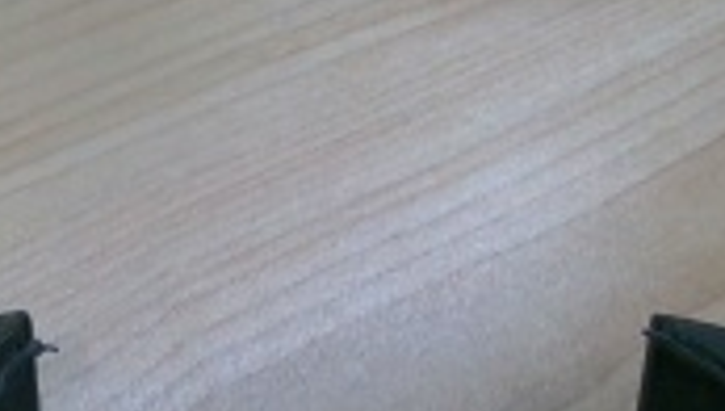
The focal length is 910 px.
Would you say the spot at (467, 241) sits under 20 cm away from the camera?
Yes

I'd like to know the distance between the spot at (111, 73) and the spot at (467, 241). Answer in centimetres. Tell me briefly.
It comes to 5.9 cm.

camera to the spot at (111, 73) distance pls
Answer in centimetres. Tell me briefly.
13.8 cm from the camera.

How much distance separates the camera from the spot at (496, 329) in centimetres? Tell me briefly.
I'd estimate 11.8 cm.

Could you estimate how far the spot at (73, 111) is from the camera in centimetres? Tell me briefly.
13.2 cm or so.

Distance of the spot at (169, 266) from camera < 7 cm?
No

